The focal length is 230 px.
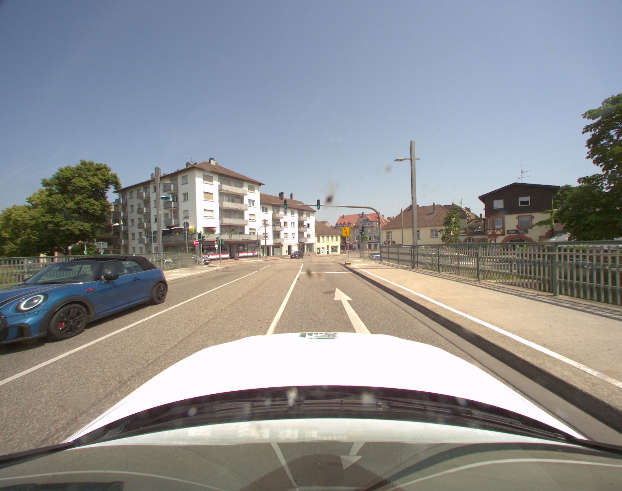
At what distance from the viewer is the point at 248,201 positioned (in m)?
45.5

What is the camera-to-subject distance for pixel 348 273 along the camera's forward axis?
44.4 ft

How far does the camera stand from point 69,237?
131ft

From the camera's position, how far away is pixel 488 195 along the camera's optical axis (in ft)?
125

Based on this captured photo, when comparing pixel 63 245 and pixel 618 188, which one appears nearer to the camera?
pixel 618 188

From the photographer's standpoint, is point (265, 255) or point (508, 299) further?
point (265, 255)

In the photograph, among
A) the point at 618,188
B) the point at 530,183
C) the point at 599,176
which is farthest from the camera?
the point at 530,183

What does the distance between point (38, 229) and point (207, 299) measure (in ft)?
180

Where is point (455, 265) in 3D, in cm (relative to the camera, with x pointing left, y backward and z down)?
(-564, -939, 86)

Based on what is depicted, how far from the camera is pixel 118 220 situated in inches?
1999

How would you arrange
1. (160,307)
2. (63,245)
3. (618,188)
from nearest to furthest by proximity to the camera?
1. (160,307)
2. (618,188)
3. (63,245)

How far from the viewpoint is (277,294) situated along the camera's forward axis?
24.3ft

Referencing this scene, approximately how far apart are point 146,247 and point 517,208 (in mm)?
64854

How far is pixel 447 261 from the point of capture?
32.4 feet

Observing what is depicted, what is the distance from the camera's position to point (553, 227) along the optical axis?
33145mm

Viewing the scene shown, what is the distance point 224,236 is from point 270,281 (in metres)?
31.7

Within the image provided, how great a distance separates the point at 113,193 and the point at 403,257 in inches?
2400

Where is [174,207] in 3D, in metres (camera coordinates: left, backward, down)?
(23.42, -38.79, -6.08)

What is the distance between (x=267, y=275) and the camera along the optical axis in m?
13.0

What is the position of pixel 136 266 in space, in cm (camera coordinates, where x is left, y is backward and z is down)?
(498, -646, 61)

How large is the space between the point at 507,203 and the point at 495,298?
4098cm

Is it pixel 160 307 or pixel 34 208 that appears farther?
pixel 34 208

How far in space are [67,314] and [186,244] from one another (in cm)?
3789
